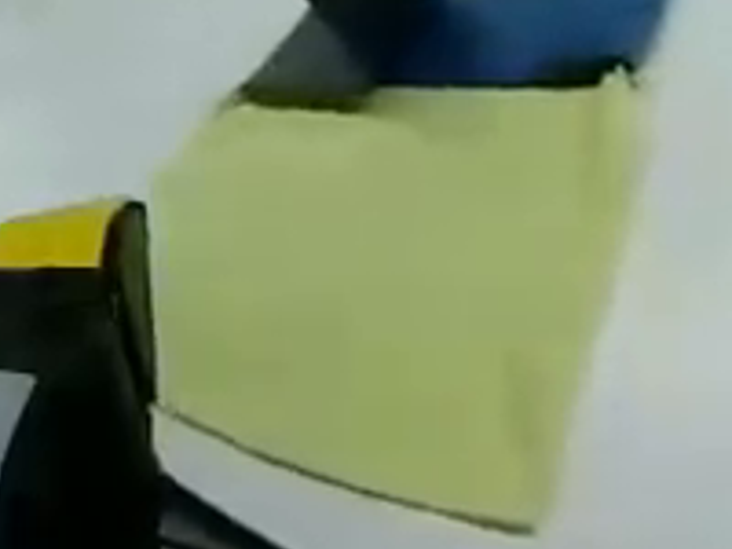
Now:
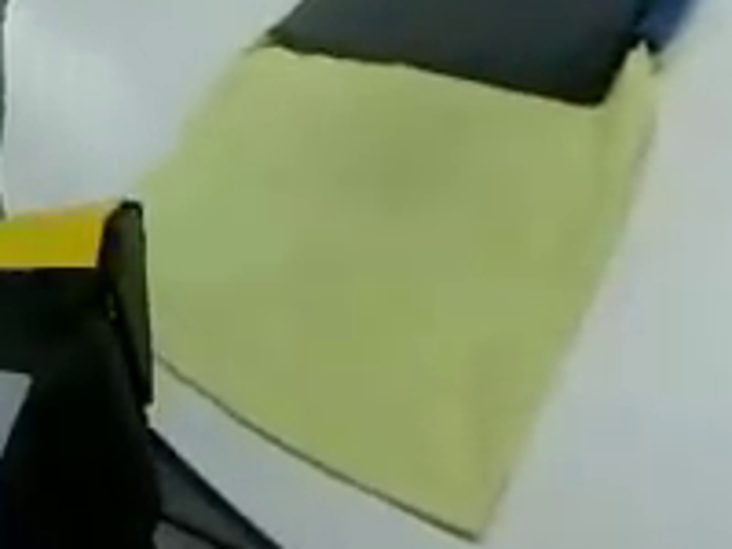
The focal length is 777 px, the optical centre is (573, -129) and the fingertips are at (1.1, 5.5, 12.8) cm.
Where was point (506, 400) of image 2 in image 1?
[542, 402]
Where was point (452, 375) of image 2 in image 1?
[476, 386]
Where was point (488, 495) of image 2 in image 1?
[537, 490]
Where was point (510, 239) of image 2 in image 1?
[515, 256]
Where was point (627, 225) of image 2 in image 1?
[628, 232]
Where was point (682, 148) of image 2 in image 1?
[670, 160]
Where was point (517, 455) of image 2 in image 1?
[560, 453]
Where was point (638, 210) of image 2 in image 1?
[637, 218]
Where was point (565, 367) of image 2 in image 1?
[590, 365]
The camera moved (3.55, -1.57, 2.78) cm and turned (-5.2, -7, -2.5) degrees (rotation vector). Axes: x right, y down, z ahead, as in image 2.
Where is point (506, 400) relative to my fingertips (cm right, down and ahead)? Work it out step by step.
Match in image 1: (542, 402)
Lens distortion: large, but it mostly cancels out here
Without the rotation = (542, 402) rotated by (5.2, 7, 2.5) degrees = (616, 305)
Disparity in x = 616 - 506 = 110 px
Pixels from centre = 616 - 573 = 43 px
Depth = (focal length × move right - pixels from centre × move ahead) / disparity = (777 × 3.55 - 43 × 2.78) / 110 = (2758.35 - 119.54) / 110 = 2638.81 / 110 = 24.0 cm
Right of the camera ≈ -2.5 cm
Down from the camera ≈ 19.7 cm
Offset = (right, down, depth) - fingertips = (-2.5, 19.7, 24.0) - (1.1, 5.5, 12.8) = (-3.6, 14.2, 11.2) cm
Is that point where the fingertips would close? no
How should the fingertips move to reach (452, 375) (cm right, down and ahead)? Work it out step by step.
Match in image 1: (476, 386)
Lens distortion: large, but it mostly cancels out here
Without the rotation = (476, 386) rotated by (5.2, 7, 2.5) degrees = (555, 284)
Disparity in x = 555 - 452 = 103 px
Pixels from centre = 555 - 573 = -18 px
Depth = (focal length × move right - pixels from centre × move ahead) / disparity = (777 × 3.55 - (-18) × 2.78) / 103 = (2758.35 - (-50.04)) / 103 = 2808.39 / 103 = 27.3 cm
Right of the camera ≈ -5.1 cm
Down from the camera ≈ 21.1 cm
Offset = (right, down, depth) - fingertips = (-5.1, 21.1, 27.3) - (1.1, 5.5, 12.8) = (-6.2, 15.6, 14.5) cm
Is that point where the fingertips would close? no
